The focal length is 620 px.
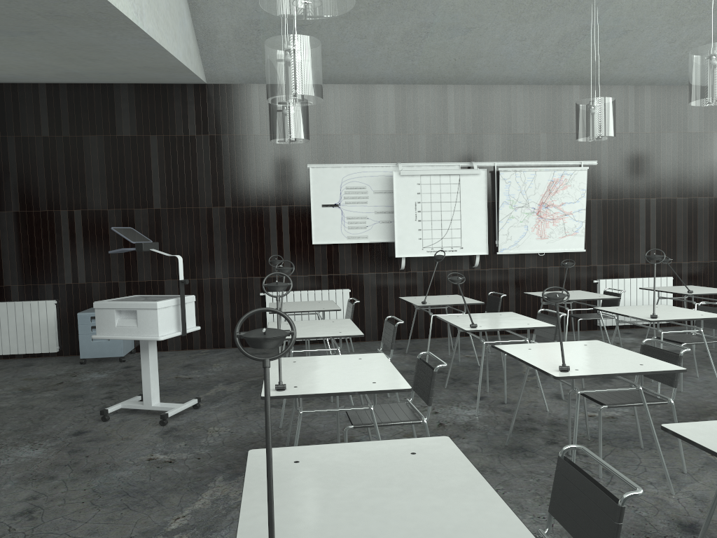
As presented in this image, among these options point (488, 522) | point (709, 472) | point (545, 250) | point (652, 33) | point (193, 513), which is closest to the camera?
point (488, 522)

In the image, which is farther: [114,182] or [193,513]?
[114,182]

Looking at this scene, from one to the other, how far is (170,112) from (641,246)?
6352 mm

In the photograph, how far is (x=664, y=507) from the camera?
3065 mm

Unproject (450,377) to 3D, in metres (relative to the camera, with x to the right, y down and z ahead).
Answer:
(0.87, 1.03, 5.90)

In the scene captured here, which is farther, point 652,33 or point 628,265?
point 628,265

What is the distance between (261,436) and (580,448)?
2805 mm

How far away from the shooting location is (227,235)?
301 inches

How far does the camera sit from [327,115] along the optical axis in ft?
25.5

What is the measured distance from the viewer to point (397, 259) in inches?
313

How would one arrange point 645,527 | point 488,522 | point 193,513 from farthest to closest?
point 193,513
point 645,527
point 488,522

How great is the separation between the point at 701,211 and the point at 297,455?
26.7 feet

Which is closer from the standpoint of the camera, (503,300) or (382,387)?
(382,387)

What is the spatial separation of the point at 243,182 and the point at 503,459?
16.5ft

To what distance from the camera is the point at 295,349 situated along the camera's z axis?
7.58m

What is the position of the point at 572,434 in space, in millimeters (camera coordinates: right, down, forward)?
(1436, 1112, 4169)

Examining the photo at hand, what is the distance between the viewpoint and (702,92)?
4.29 m

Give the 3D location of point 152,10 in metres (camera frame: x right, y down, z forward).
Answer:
(-1.41, -1.77, 4.24)

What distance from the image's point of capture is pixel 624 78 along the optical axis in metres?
8.08

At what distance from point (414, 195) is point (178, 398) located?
382cm

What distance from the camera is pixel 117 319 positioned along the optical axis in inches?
183

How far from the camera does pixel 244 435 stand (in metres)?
4.34

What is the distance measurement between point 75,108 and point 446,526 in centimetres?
730
